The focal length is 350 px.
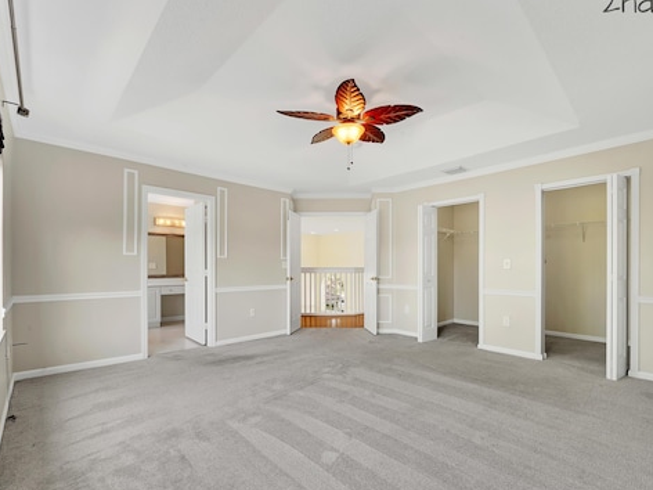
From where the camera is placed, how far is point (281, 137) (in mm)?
3965

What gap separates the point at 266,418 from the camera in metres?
2.48

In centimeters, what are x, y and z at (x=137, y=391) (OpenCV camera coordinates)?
(-169, 132, 308)

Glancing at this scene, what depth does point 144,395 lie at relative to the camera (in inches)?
117

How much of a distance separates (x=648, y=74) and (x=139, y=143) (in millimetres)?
4466

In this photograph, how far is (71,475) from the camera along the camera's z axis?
6.04 ft

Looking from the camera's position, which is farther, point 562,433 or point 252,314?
point 252,314

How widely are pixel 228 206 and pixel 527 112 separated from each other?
12.6 feet

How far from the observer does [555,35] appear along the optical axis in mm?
2056

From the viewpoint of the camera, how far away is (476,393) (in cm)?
293

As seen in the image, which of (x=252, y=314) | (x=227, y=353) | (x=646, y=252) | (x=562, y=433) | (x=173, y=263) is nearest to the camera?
(x=562, y=433)

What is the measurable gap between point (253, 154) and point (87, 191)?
186cm

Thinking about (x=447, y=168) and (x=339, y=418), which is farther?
(x=447, y=168)

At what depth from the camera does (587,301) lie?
16.5 ft

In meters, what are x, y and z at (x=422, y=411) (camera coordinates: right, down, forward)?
(0.74, 1.29, 2.58)

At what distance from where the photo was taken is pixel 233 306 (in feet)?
16.5

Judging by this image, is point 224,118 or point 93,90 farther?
point 224,118

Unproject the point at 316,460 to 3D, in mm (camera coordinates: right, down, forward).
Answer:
(-59, 1253, 1951)

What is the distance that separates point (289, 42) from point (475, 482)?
2851 millimetres

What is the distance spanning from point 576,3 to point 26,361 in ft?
16.9

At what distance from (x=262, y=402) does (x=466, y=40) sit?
9.84ft

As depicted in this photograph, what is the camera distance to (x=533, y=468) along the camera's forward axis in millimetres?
1849

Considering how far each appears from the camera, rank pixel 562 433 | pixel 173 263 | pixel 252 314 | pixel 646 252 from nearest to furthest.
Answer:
pixel 562 433, pixel 646 252, pixel 252 314, pixel 173 263
